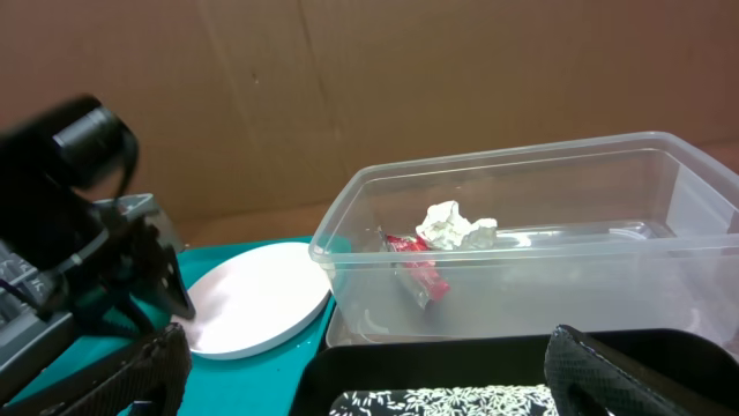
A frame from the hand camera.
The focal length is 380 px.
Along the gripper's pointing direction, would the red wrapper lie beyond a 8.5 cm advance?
yes
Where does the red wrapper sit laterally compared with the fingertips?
4.1 cm to the right
